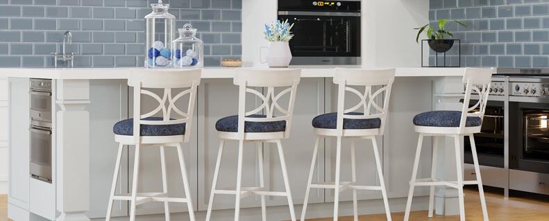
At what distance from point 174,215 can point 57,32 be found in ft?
7.35

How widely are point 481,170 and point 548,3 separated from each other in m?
1.34

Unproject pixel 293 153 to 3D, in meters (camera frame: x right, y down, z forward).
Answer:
(0.11, 0.26, 5.11)

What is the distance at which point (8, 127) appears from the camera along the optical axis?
197 inches

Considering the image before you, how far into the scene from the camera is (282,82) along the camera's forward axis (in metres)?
4.30

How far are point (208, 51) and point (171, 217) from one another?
7.85ft

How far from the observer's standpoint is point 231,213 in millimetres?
5008

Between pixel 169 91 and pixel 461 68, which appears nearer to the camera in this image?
pixel 169 91

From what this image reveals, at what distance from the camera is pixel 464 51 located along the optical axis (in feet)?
23.4

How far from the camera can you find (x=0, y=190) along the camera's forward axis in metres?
6.18

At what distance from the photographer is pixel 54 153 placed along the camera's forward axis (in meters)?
4.42

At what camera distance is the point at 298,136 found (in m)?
5.12

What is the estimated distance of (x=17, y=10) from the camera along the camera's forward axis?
6.34 metres

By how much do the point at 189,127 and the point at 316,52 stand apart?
2.76 meters

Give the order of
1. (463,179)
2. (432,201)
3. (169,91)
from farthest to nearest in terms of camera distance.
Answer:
(463,179), (432,201), (169,91)

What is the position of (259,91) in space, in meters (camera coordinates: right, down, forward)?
(-0.08, -0.11, 4.98)

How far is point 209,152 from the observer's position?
16.0 feet

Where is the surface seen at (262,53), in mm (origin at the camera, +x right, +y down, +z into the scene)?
(-92, -443, 6711)

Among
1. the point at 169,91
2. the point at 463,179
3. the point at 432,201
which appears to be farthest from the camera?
the point at 463,179

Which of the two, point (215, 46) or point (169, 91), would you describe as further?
point (215, 46)

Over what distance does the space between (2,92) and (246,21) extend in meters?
2.02

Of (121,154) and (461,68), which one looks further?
(461,68)

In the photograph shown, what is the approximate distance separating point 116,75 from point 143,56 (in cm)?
244
